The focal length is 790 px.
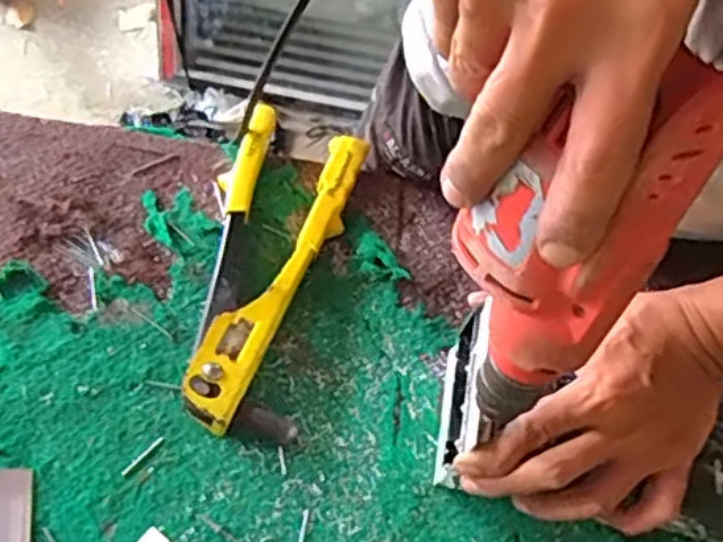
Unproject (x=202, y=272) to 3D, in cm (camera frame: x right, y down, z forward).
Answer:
(-11.2, 0.1, 54.7)

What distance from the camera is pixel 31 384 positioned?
49.4cm

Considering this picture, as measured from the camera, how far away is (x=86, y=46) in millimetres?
1459

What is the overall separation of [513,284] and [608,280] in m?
0.036

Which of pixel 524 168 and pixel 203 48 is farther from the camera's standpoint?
pixel 203 48

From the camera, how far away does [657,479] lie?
1.451 ft

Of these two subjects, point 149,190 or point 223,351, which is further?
point 149,190

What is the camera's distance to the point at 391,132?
58.6 centimetres

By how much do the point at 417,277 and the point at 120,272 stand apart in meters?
0.210

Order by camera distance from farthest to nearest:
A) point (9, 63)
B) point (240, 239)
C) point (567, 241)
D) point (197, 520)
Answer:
point (9, 63) > point (240, 239) > point (197, 520) > point (567, 241)

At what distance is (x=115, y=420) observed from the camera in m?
0.492

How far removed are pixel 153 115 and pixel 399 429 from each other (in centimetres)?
98.2

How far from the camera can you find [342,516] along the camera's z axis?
0.485 m

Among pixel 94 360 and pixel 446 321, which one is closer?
pixel 94 360

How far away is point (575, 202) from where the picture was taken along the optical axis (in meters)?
0.262

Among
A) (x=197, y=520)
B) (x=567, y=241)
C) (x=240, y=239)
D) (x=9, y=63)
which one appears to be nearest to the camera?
(x=567, y=241)

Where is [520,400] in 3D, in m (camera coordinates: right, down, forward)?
(0.078, 0.064, 0.394)

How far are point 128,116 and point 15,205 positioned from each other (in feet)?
2.917

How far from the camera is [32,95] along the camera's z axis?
1.388m

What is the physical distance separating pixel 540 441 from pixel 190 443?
8.47 inches

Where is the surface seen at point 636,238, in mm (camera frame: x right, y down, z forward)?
(95, -11, 285)

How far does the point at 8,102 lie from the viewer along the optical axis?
1.365 m

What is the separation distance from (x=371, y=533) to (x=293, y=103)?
3.499 feet
